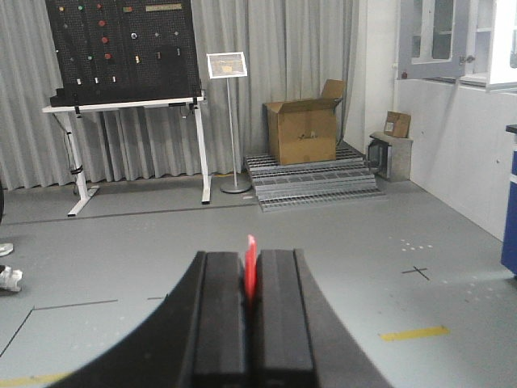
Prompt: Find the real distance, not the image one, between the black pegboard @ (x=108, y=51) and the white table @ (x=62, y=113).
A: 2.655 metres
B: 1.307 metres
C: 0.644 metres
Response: C

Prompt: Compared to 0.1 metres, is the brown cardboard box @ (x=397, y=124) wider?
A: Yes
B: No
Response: A

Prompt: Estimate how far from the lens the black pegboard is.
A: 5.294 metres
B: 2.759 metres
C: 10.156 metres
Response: B

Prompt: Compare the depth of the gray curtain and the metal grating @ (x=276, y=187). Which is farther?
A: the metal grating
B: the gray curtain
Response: B

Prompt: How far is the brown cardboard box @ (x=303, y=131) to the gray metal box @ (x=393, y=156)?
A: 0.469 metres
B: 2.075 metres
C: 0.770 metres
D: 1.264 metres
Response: C

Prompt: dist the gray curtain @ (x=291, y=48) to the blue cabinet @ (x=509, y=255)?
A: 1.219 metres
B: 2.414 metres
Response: B

